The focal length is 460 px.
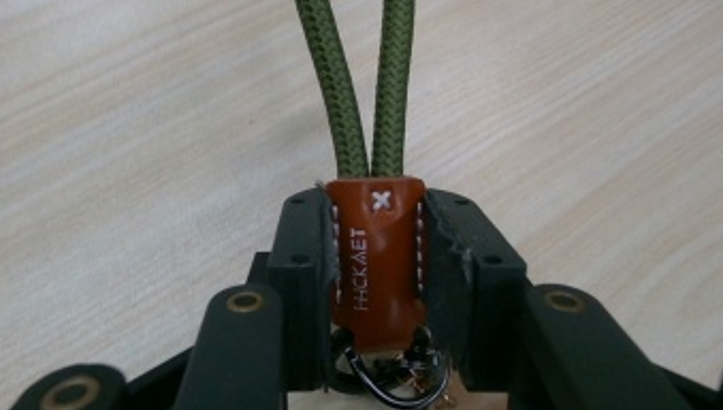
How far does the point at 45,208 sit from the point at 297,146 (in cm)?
7.5

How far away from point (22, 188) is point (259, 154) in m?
0.069

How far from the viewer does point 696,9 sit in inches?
7.51

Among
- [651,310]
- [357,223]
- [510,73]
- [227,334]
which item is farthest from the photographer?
[510,73]

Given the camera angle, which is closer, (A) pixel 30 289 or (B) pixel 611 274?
(A) pixel 30 289

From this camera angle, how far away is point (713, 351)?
0.475ft

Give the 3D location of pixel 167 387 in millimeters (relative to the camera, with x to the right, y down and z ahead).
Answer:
(-29, 27, 67)

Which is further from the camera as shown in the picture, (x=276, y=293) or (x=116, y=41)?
(x=116, y=41)

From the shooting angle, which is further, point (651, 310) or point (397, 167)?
point (651, 310)

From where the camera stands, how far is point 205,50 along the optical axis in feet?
0.499

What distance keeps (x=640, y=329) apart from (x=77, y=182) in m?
0.174

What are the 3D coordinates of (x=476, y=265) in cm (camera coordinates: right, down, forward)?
(1.8, 1.0, 7.5)

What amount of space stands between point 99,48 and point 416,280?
12.9 centimetres

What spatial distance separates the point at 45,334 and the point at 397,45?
115mm

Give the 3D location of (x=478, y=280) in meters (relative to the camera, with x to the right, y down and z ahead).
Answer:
(0.018, 0.012, 0.074)

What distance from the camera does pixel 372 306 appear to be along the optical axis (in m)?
0.094

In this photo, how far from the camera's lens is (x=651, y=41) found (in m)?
0.182

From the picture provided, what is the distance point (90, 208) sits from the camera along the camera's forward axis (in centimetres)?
12.9

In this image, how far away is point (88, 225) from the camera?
0.128 m

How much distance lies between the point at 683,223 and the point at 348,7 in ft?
0.448

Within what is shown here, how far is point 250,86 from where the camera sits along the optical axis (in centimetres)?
15.0

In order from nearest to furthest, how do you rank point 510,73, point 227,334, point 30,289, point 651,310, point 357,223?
point 227,334 < point 357,223 < point 30,289 < point 651,310 < point 510,73

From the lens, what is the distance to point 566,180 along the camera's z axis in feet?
0.515
